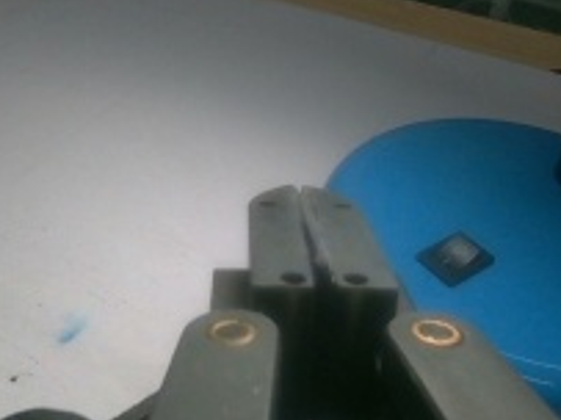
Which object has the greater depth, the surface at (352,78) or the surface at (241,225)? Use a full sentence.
Comparing how far the surface at (352,78) and the surface at (241,225) are from the camera, the farther is the surface at (352,78).
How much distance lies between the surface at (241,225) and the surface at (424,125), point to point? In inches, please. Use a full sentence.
The distance from the surface at (241,225) to the surface at (424,125) is 3.4in.
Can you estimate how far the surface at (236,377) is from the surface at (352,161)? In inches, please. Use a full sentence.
The distance from the surface at (352,161) to the surface at (236,377) is 6.8in.
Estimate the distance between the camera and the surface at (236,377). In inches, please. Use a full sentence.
The surface at (236,377) has a depth from the camera of 2.5in.
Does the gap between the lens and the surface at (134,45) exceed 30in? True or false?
False
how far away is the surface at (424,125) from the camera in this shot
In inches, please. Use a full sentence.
The estimated depth of the surface at (424,125) from the camera is 9.9in.
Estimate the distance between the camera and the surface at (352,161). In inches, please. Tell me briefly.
The depth at the surface at (352,161) is 9.0in.
